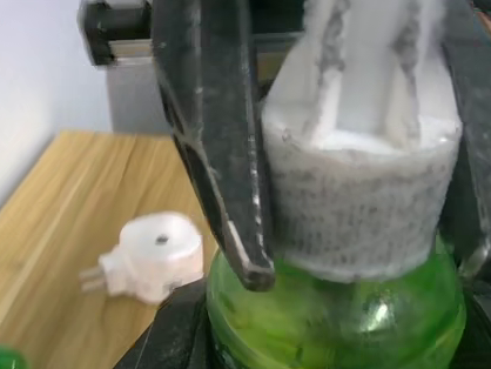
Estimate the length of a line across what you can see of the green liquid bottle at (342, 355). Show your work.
Physical size ≈ 3.5 cm
Edges: (218, 364), (455, 348)
Size in the image = √((455 - 218)² + (364 - 348)²) = 238 px
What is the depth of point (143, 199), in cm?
42.4
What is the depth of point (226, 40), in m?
0.063
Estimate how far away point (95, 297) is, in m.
0.326
